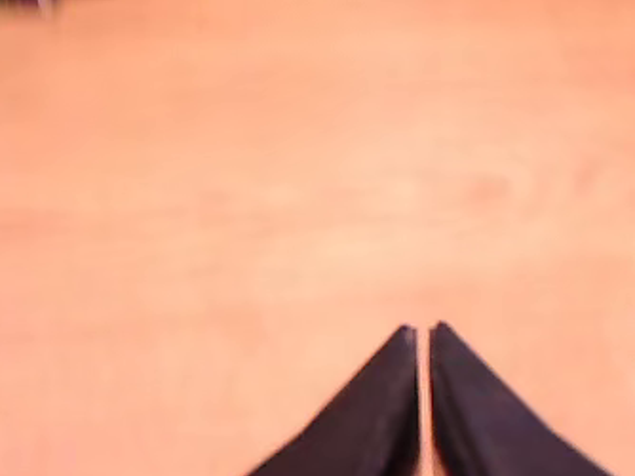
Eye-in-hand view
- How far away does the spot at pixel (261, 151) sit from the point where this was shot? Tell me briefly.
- Roughly 31.3 cm from the viewpoint.
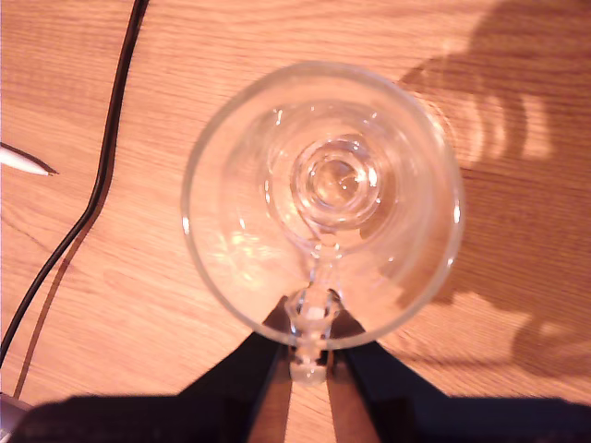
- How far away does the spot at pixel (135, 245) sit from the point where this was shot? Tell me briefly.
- Roughly 23.3 cm from the viewpoint.
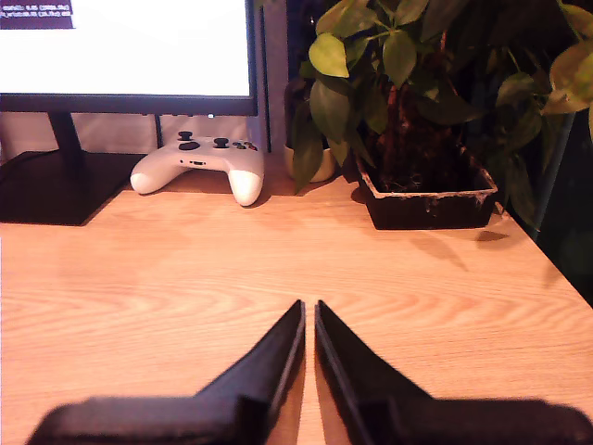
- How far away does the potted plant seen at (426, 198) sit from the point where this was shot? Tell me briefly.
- Roughly 39.8 cm from the viewpoint.
